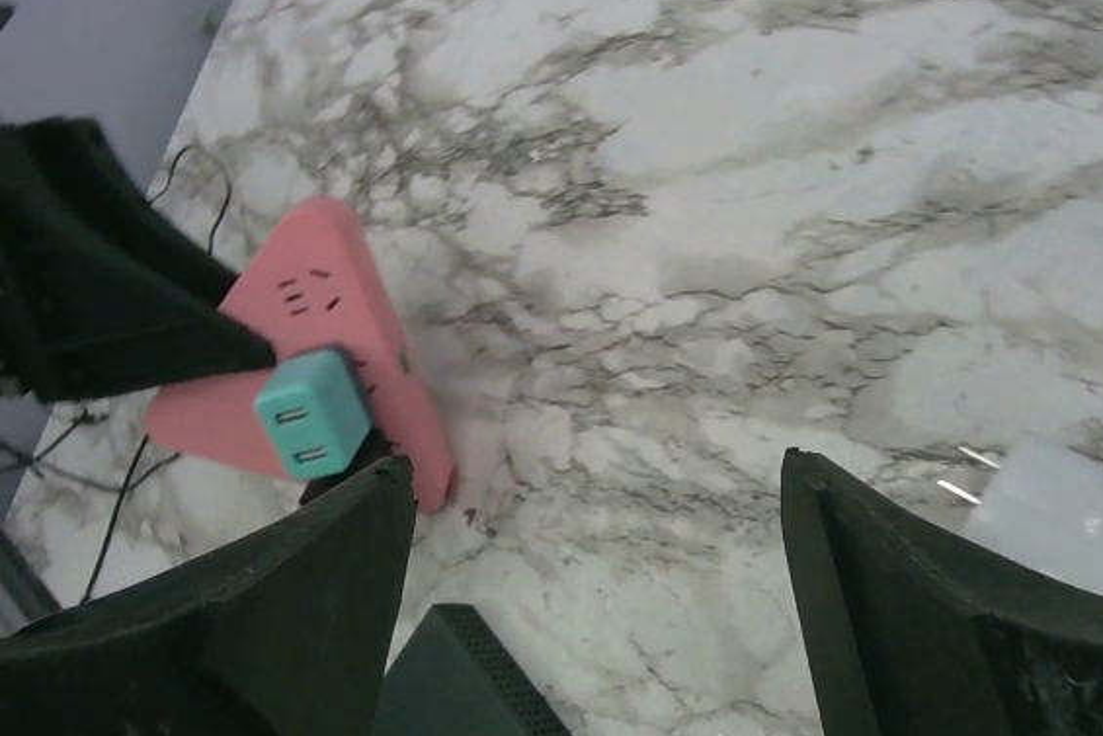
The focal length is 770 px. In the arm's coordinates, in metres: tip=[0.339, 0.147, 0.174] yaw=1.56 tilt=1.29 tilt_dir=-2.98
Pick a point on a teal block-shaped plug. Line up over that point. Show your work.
Teal block-shaped plug: pixel (315, 414)
Spot straight below the gripper: (843, 560)
Gap right in the image ~ -0.164 m
Gap up in the image ~ 0.055 m
Image right, in the arm's axes = (cos(yaw), sin(yaw)) = (cos(1.56), sin(1.56)) = (0.011, 1.000)
Image up, in the arm's axes = (-sin(yaw), cos(yaw)) = (-1.000, 0.011)
Move = gap right * image right + gap up * image up = -0.164 * (0.011, 1.000) + 0.055 * (-1.000, 0.011) = (-0.057, -0.163) m
Target = tip + move = (0.339, 0.147) + (-0.057, -0.163) = (0.282, -0.016) m
Length of the move = sqrt((-0.057)**2 + (-0.163)**2) = 0.173 m
Lined up to begin with (within 0.02 m)? 0.173 >= 0.02, so no
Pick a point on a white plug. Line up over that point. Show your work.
White plug: pixel (1057, 512)
Spot straight below the gripper: (843, 560)
Gap right in the image ~ 0.072 m
Gap up in the image ~ 0.005 m
Image right, in the arm's axes = (cos(yaw), sin(yaw)) = (cos(1.56), sin(1.56)) = (0.011, 1.000)
Image up, in the arm's axes = (-sin(yaw), cos(yaw)) = (-1.000, 0.011)
Move = gap right * image right + gap up * image up = 0.072 * (0.011, 1.000) + 0.005 * (-1.000, 0.011) = (-0.004, 0.072) m
Target = tip + move = (0.339, 0.147) + (-0.004, 0.072) = (0.335, 0.219) m
Length of the move = sqrt((-0.004)**2 + 0.072**2) = 0.072 m
Lined up to begin with (within 0.02 m)? 0.072 >= 0.02, so no
